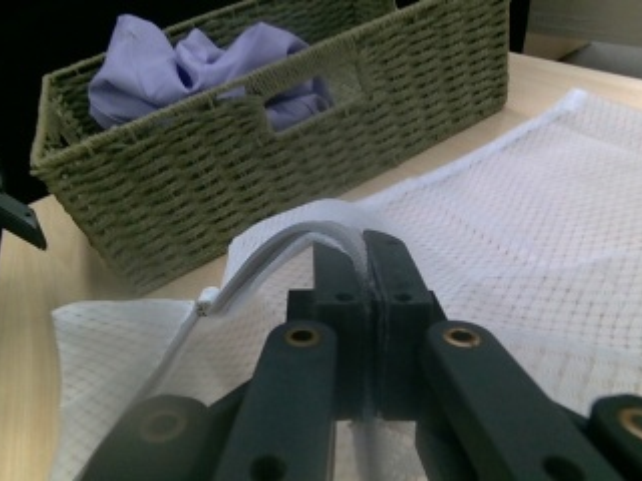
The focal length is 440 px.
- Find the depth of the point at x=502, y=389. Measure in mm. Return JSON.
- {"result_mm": 58}
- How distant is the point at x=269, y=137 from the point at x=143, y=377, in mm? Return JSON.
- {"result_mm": 183}
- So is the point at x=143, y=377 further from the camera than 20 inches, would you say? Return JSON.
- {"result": false}
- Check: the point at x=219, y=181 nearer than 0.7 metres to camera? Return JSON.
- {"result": true}
